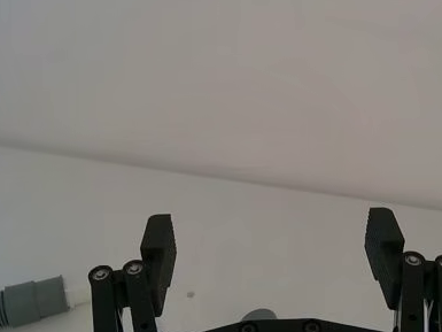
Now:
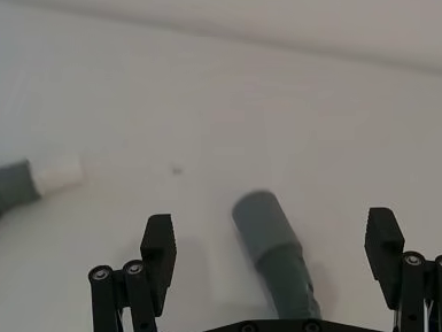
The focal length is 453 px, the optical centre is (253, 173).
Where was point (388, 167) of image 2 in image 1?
[373, 284]
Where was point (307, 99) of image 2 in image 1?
[301, 226]
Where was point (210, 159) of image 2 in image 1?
[217, 277]
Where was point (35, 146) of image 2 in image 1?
[67, 265]
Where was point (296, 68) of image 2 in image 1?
[292, 200]
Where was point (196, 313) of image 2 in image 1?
out of view
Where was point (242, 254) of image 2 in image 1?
out of view
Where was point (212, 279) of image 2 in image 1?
out of view
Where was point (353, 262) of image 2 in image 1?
out of view
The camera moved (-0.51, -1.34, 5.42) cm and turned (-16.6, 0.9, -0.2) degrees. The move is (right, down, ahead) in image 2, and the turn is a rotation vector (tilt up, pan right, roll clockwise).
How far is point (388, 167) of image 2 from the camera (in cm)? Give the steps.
Match in image 1: (373, 284)
Lens distortion: small
Without the rotation = (373, 284) rotated by (16.6, -0.9, 0.2) degrees = (362, 151)
Shift in x = 362 - 388 = -26 px
Pixels from centre = 362 - 253 = 109 px
Depth = (focal length × move right - pixels from centre × move ahead) / shift = (453 × (-0.51) - 109 × 5.42) / (-26) = (-231.03 - 590.78) / (-26) = -821.81 / (-26) = 31.6 cm
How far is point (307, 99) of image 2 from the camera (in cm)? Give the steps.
Match in image 1: (301, 226)
Lens distortion: small
Without the rotation = (301, 226) rotated by (16.6, -0.9, 0.2) degrees = (294, 94)
Shift in x = 294 - 307 = -13 px
Pixels from centre = 294 - 253 = 41 px
Depth = (focal length × move right - pixels from centre × move ahead) / shift = (453 × (-0.51) - 41 × 5.42) / (-13) = (-231.03 - 222.22) / (-13) = -453.25 / (-13) = 34.9 cm
